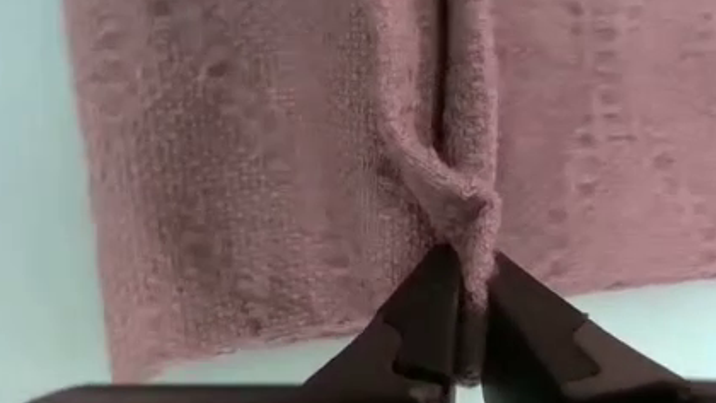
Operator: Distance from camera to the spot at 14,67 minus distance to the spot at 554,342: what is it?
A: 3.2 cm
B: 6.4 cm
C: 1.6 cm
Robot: B
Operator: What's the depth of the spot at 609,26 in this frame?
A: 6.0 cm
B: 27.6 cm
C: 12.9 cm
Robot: C
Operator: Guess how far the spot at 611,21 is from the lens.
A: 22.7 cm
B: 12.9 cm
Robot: B
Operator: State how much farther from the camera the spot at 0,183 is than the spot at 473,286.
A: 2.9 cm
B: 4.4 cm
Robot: B
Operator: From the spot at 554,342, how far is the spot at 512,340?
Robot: 0.8 cm.
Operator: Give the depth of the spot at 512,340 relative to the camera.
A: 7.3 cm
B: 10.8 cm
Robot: A
